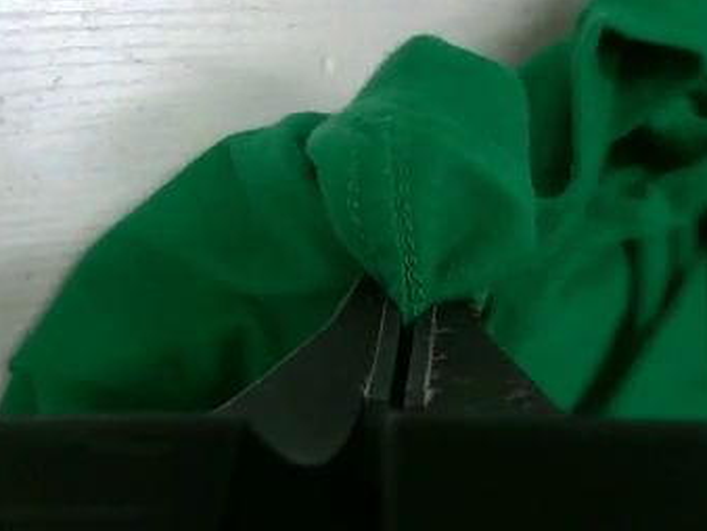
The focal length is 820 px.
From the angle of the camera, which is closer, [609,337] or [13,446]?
[13,446]

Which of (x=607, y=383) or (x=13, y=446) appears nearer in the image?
(x=13, y=446)

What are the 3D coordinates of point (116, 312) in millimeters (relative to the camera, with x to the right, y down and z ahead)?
(-49, 9, 179)

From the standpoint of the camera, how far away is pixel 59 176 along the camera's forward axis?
7.09 inches

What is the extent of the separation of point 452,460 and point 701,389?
8.58 inches

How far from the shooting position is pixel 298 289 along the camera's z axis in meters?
0.173

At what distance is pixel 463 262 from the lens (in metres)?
0.123

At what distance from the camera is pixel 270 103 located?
198 mm

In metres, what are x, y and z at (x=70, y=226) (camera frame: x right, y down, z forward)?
(-0.060, -0.009, 0.183)

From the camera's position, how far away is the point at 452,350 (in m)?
0.100

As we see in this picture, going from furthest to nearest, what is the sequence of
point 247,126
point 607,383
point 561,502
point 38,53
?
1. point 607,383
2. point 247,126
3. point 38,53
4. point 561,502

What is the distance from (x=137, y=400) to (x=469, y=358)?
102 millimetres

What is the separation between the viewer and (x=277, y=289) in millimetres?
175

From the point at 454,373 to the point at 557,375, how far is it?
13.1 centimetres

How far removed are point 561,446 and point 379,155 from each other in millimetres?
93

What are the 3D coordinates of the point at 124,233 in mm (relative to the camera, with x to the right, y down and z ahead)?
(-48, -7, 181)

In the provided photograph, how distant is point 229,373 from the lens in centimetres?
18.2

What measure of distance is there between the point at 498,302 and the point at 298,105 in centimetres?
6.9

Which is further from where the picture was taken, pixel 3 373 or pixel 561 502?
pixel 3 373

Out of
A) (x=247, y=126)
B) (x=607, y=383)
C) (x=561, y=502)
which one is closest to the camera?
(x=561, y=502)

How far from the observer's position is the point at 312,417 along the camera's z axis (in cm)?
8.1

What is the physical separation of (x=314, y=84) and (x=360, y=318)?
10.3cm

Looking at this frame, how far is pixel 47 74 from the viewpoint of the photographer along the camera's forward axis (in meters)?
0.176
